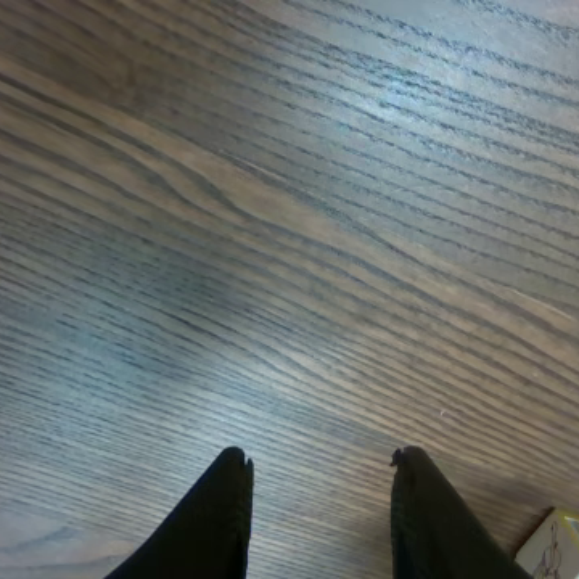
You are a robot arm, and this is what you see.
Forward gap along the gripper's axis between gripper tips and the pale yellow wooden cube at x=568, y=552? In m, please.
0.073 metres.
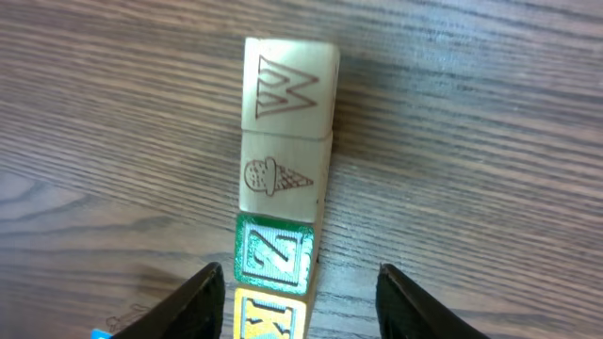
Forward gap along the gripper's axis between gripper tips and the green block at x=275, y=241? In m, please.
0.020 metres.
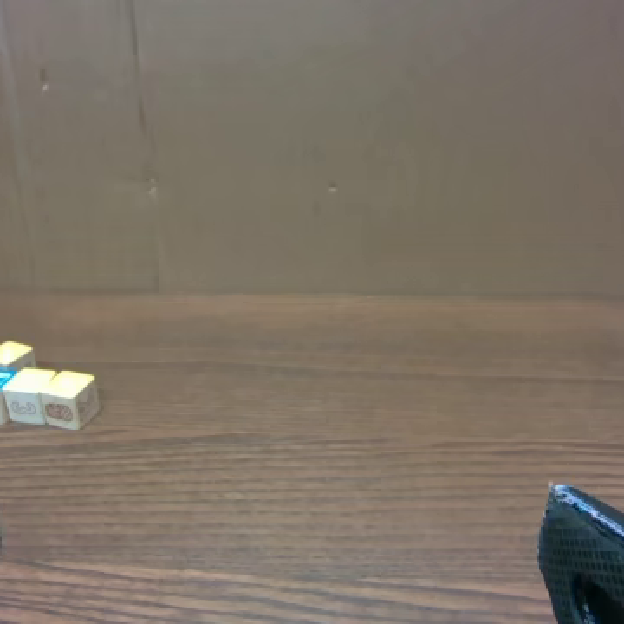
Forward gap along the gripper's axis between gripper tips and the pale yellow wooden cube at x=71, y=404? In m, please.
0.271 metres.
